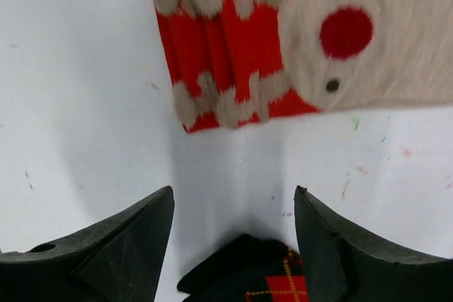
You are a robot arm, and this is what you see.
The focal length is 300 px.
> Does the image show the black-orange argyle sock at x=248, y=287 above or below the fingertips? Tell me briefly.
In the image, the black-orange argyle sock at x=248, y=287 is below the fingertips.
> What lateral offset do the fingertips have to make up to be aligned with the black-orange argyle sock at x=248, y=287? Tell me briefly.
Roughly 9 mm to the right.
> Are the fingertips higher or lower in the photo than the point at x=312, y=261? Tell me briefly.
The fingertips are higher in the photo.
